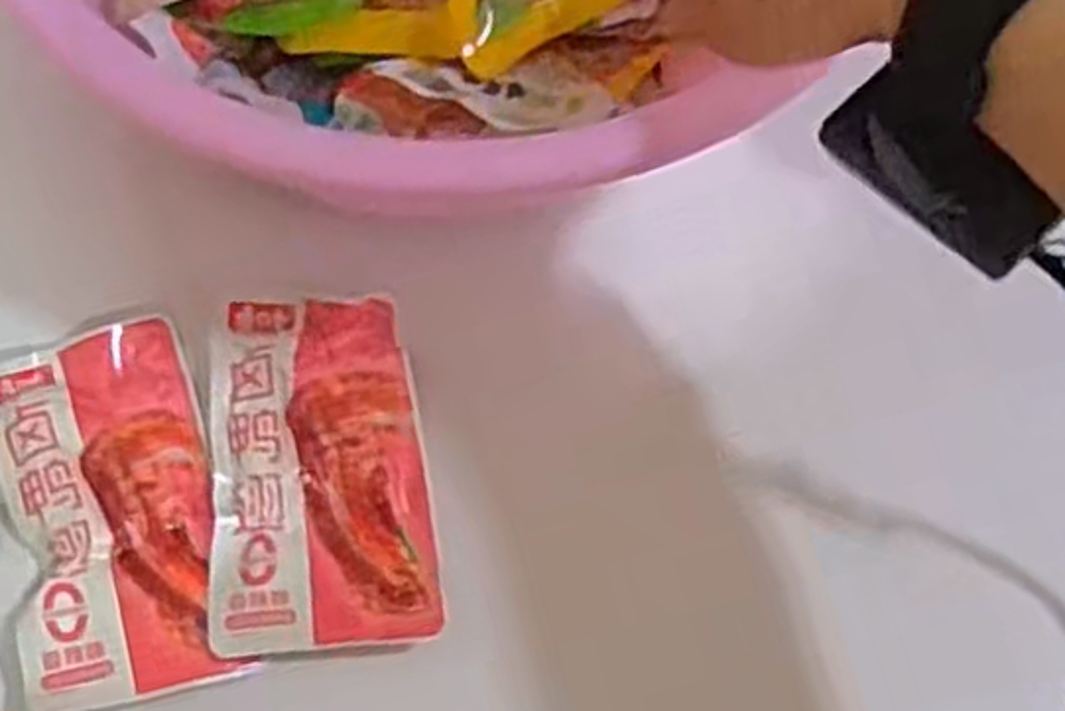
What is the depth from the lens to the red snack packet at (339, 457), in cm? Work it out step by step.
Edge pixels: (313, 297), (327, 652)
True span parallel to the image plane ≈ 12.5 cm
Span in the image = sqrt((327 - 313)^2 + (652 - 297)^2) = 355 px
Focal length ≈ 1240 px
Distance from the camera = focal length * true span / span in the image = 1240 * 12.5 / 355 = 43.7 cm
